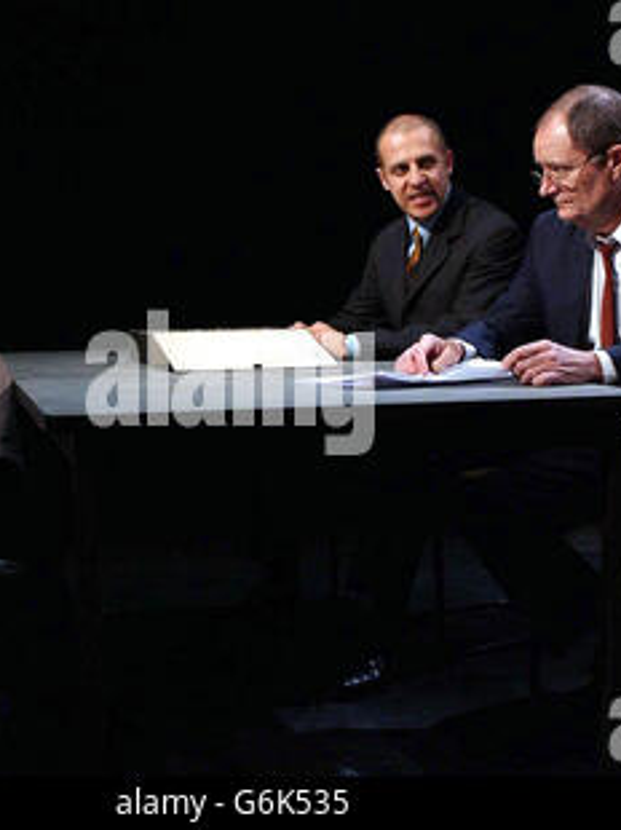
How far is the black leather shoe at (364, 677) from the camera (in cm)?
340.3
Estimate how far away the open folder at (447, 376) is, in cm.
263.5
